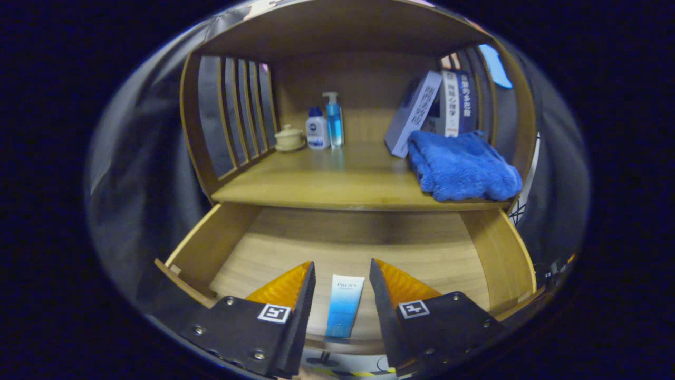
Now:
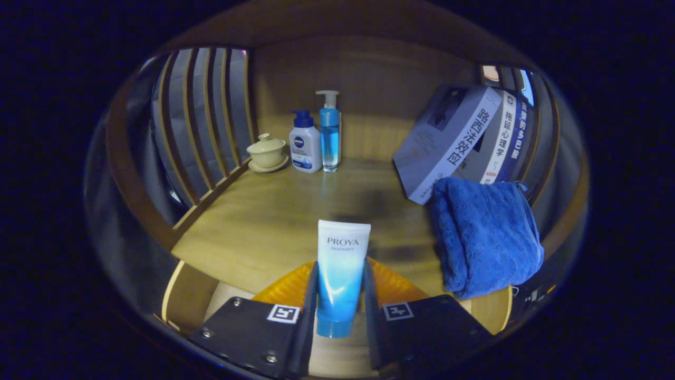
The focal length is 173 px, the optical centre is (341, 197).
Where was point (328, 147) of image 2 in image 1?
[333, 131]
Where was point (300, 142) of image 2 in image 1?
[314, 127]
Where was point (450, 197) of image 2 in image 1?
[416, 141]
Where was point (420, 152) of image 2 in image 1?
[398, 126]
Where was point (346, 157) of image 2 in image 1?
[348, 140]
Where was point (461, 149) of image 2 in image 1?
[419, 113]
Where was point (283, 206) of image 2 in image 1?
[303, 164]
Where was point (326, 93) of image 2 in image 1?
[329, 94]
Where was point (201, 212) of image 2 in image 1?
[240, 172]
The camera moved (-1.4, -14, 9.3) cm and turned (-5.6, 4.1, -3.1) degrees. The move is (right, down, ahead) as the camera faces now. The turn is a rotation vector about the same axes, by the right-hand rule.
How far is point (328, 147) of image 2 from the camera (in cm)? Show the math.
Match in image 1: (333, 131)
Lens distortion: too large to triangulate
Depth ≈ 31.4 cm
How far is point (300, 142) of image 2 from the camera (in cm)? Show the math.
Match in image 1: (314, 127)
Lens distortion: too large to triangulate
Depth ≈ 29.5 cm
